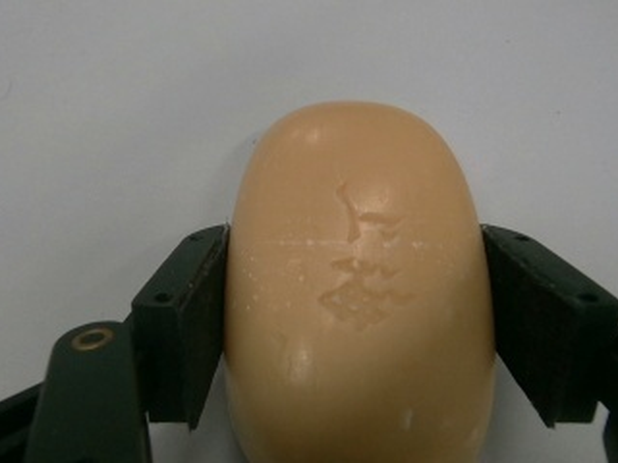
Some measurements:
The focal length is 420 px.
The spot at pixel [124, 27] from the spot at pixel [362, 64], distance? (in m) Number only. 0.082
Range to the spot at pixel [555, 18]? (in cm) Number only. 14.6
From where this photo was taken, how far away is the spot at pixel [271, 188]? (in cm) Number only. 8.3
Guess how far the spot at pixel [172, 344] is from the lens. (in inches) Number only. 2.6
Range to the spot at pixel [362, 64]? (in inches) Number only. 5.4
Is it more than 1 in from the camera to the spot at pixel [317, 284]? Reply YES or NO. YES
